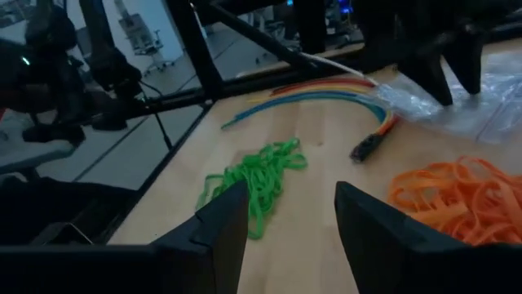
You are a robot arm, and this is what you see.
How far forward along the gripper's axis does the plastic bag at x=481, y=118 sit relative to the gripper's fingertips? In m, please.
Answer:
0.189m
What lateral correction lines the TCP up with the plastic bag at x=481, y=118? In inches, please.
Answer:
right: 9.1in
